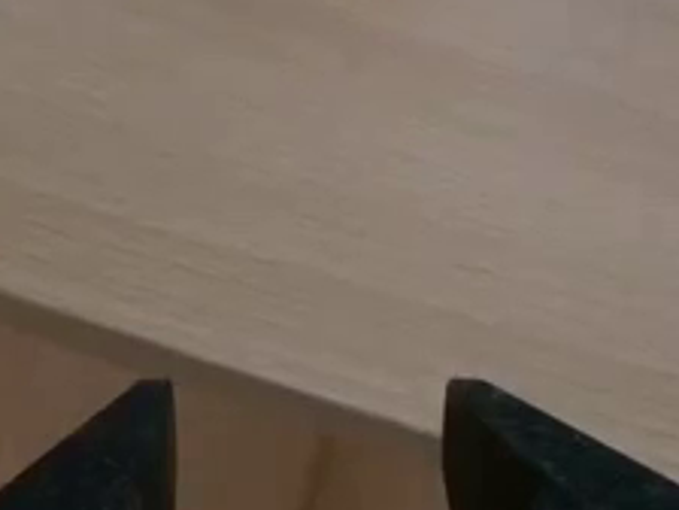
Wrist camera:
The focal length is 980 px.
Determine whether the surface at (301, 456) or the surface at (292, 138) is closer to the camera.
The surface at (292, 138) is closest.
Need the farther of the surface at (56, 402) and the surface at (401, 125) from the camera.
That would be the surface at (56, 402).
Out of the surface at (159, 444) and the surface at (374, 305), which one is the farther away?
The surface at (374, 305) is the more distant one.
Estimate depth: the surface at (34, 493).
I'd estimate 7.4 centimetres.
